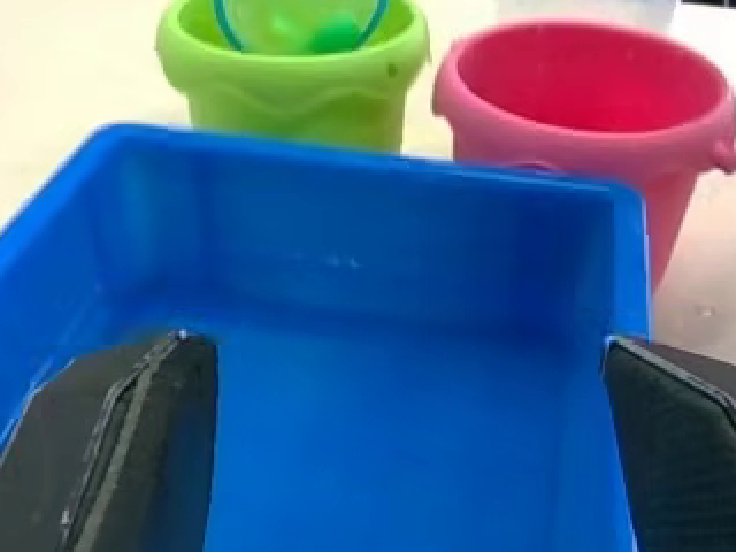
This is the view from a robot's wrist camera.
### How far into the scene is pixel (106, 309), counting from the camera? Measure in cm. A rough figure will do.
approximately 31cm

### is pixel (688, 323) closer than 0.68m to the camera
yes

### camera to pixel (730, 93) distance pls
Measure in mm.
approximately 279mm

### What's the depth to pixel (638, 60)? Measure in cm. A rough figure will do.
approximately 32cm

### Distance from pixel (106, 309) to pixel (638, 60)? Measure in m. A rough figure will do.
approximately 0.20m

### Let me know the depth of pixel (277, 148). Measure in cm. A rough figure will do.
approximately 30cm

